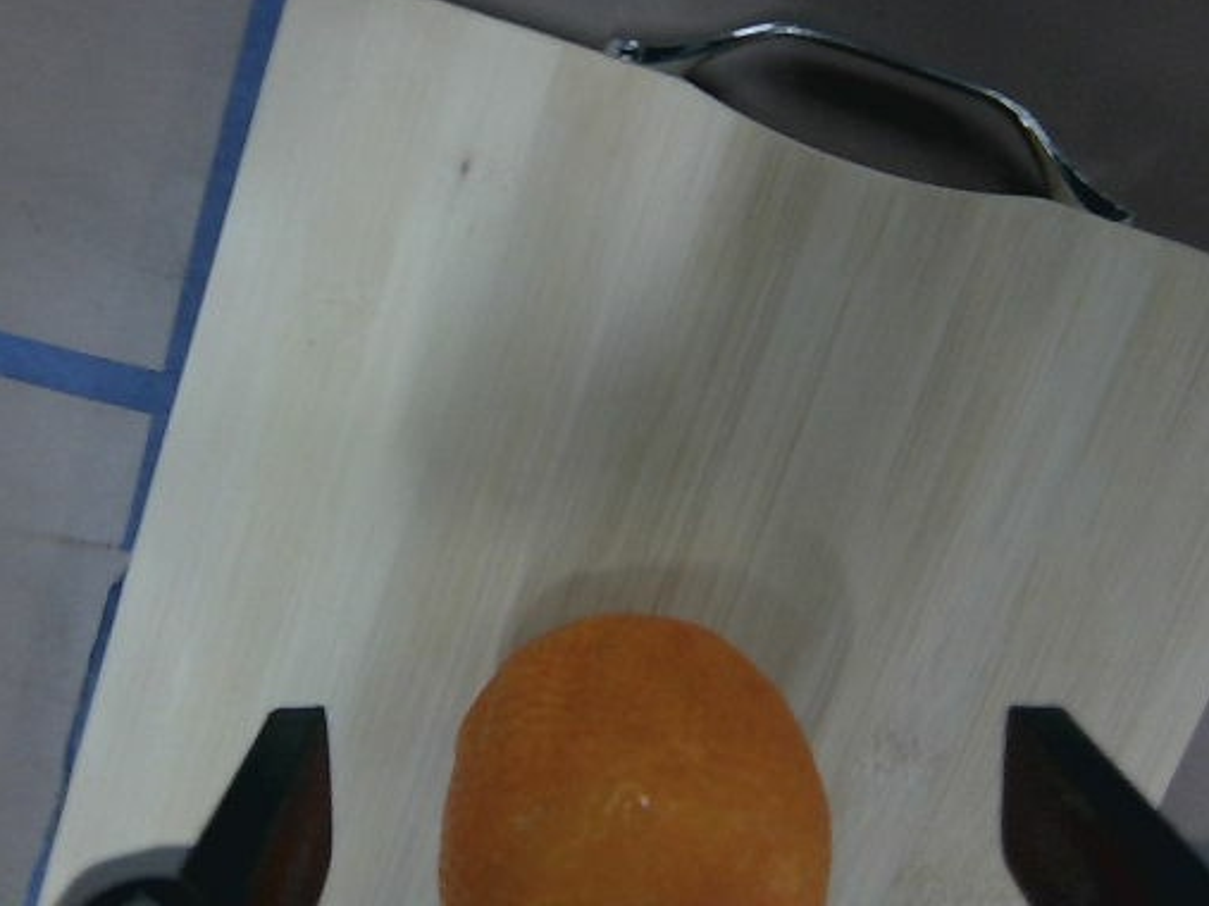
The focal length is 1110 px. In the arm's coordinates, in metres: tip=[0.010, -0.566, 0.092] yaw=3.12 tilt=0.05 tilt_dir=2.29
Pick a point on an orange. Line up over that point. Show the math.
Orange: at (637, 766)
Going straight down, the gripper lands at: (618, 547)
Gap right in the picture ≈ -0.001 m
Gap up in the picture ≈ -0.017 m
Picture right, in the arm's axes = (cos(yaw), sin(yaw)) = (cos(3.12), sin(3.12)) = (-1.000, 0.022)
Picture up, in the arm's axes = (-sin(yaw), cos(yaw)) = (-0.022, -1.000)
Move = gap right × picture right + gap up × picture up = -0.001 × (-1.000, 0.022) + (-0.017) × (-0.022, -1.000) = (0.001, 0.017) m
Target = tip + move = (0.010, -0.566) + (0.001, 0.017) = (0.011, -0.549) m
Distance to move = √(0.001² + 0.017²) = 0.017 m
Lined up already (within 0.02 m)? 0.017 < 0.02, so yes
